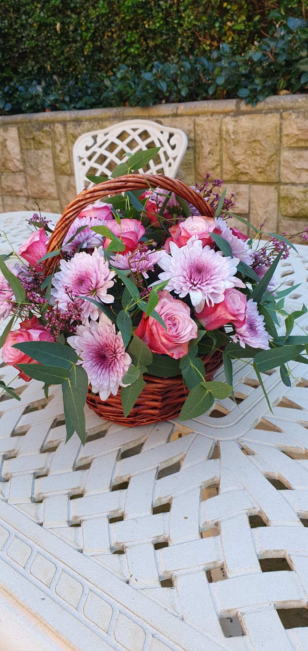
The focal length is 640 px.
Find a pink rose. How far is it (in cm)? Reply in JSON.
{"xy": [173, 326], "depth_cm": 75.8}
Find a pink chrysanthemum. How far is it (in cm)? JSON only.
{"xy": [101, 355], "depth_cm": 77.9}
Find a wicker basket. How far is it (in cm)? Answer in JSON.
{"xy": [156, 389], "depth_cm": 82.2}
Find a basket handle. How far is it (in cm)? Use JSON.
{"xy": [118, 189], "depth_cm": 82.2}
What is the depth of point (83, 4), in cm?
331.5
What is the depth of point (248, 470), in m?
0.80
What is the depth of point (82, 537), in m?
0.73
